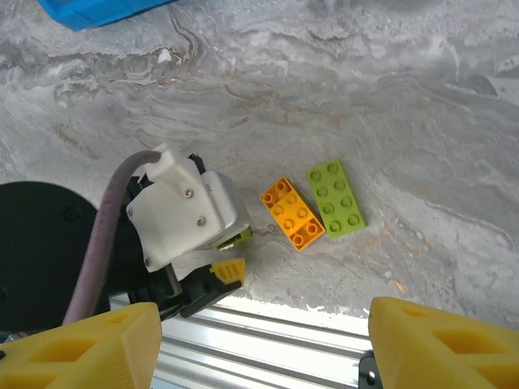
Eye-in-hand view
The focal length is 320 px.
What's the green brick near (x=341, y=215)'s width, in millimetres?
=> 31 mm
